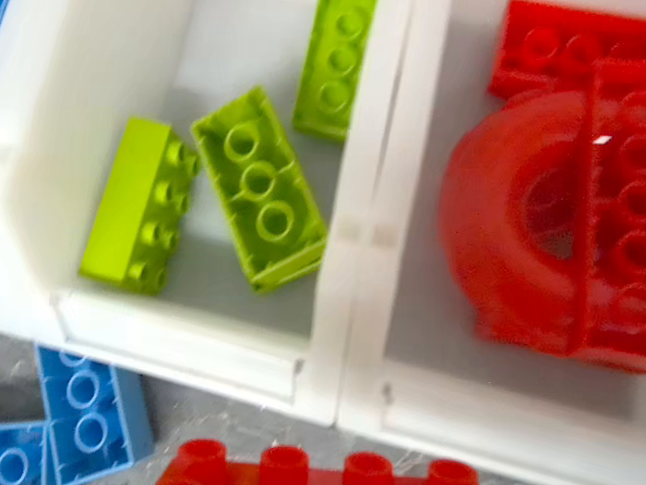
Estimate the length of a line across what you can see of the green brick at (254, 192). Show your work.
Actual span ≈ 3.2 cm
Opposite edges: (222, 206), (302, 173)
Span in pixels = √((302 - 222)² + (206 - 173)²) = 87 px
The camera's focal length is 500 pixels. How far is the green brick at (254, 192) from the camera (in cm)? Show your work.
Distance from the camera = focal length · actual span / span in pixels = 500 · 3.2 / 87 = 18.4 cm
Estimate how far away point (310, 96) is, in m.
0.218
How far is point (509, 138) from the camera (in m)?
0.179
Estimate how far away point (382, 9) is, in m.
0.149
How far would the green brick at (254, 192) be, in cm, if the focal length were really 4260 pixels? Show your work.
Distance from the camera = focal length · actual span / span in pixels = 4260 · 3.2 / 87 = 156.7 cm
